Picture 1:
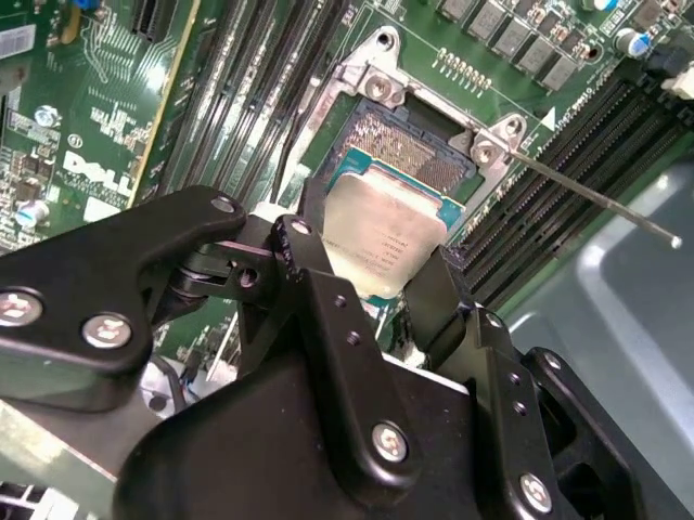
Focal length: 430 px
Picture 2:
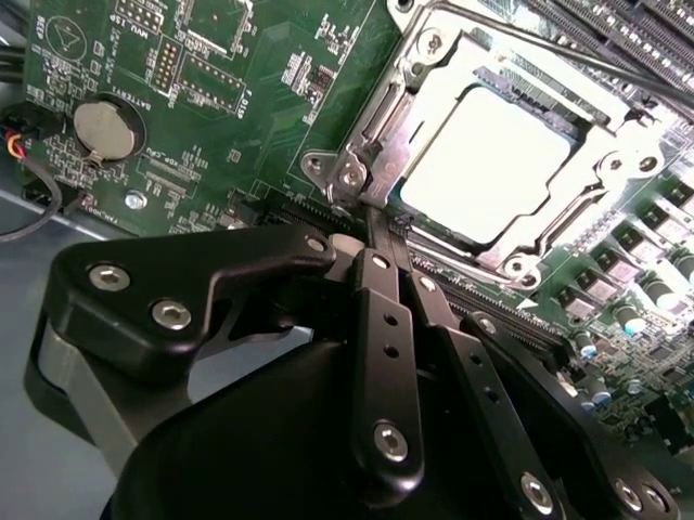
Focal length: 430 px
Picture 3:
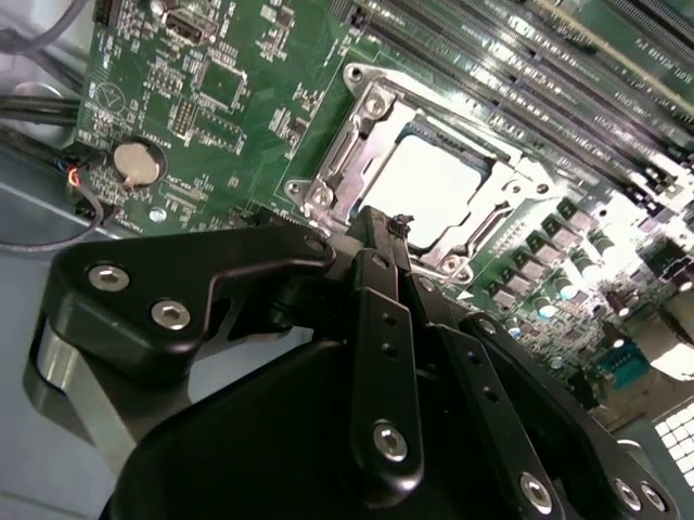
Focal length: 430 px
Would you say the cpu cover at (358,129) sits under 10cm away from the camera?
no
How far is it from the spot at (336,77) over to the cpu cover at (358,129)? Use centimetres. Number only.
2.2
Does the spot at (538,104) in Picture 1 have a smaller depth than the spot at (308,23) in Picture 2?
no
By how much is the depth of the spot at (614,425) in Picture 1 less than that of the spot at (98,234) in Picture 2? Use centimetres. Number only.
6.4
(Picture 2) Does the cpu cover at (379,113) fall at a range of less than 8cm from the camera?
no
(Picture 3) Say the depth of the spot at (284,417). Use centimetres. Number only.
6.8
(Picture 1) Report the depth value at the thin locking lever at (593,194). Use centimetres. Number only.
11.7
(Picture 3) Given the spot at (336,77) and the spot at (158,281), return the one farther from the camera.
spot at (336,77)
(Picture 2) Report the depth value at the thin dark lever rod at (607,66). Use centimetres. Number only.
12.2
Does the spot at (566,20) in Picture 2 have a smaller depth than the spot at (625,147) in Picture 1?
yes
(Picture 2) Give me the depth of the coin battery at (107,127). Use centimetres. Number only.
13.9
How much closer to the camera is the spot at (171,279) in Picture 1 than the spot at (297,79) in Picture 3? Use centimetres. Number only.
7.2
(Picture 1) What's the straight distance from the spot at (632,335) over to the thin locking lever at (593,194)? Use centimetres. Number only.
6.8
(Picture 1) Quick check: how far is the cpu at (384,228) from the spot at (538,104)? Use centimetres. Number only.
7.1
